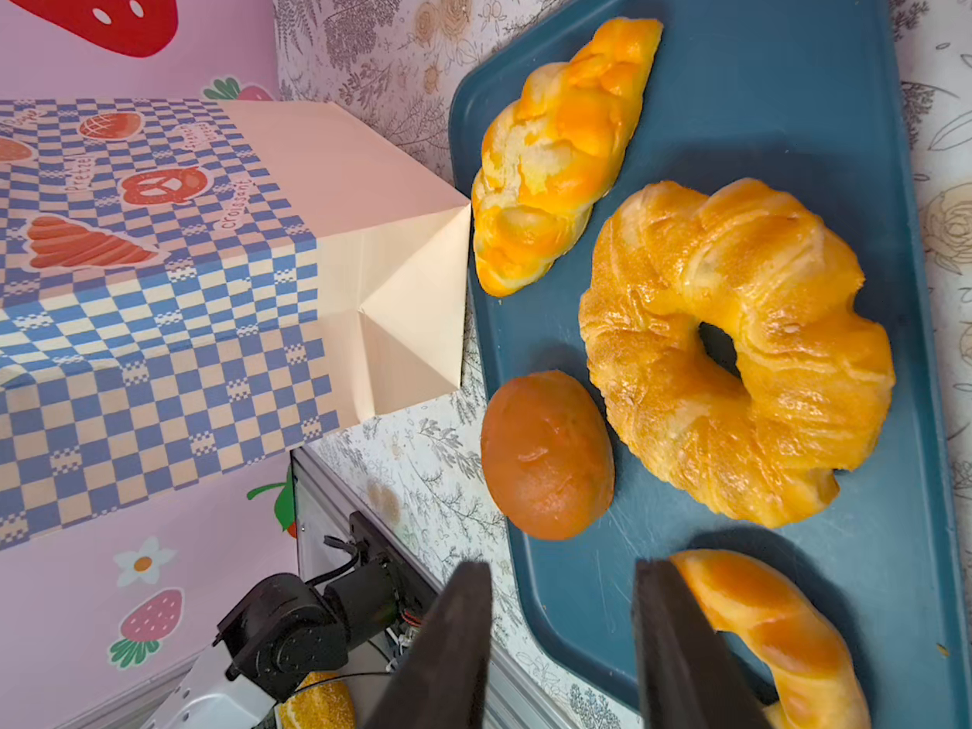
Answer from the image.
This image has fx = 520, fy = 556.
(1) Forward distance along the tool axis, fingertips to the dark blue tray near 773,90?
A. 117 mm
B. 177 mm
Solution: B
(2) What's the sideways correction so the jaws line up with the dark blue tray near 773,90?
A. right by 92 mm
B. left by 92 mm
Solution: A
